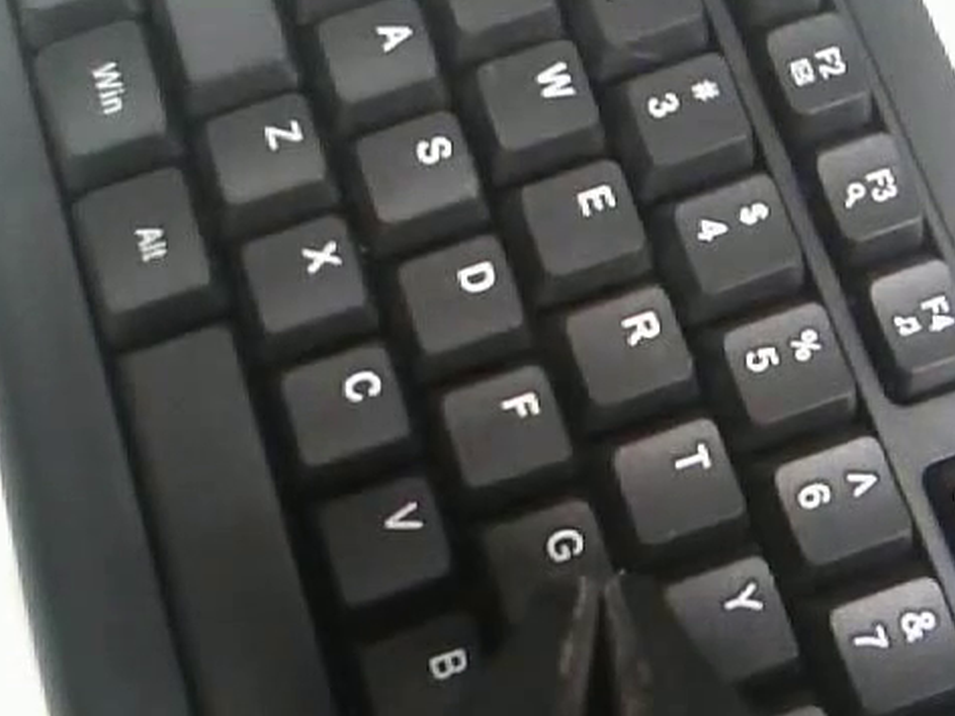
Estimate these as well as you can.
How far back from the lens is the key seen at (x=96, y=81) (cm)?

14.2 cm

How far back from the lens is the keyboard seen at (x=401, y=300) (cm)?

13.4 cm

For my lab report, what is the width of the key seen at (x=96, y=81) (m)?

0.017 m

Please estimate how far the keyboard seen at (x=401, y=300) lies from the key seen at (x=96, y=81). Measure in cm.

5.5 cm

